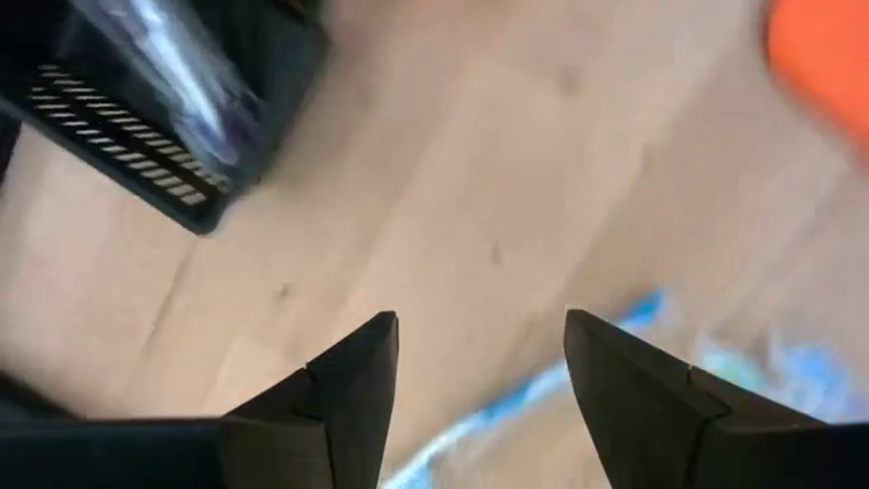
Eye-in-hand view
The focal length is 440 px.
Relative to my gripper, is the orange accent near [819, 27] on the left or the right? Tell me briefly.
Should be right.

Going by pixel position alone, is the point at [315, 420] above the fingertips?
No.

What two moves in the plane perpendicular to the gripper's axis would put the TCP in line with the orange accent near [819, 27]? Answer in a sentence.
Go 14.8 cm right and 8.0 cm up.

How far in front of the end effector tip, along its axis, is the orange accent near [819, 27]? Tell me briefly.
Still 10.6 cm.

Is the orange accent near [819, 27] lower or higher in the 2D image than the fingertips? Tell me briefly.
The orange accent near [819, 27] is higher in the 2D image.

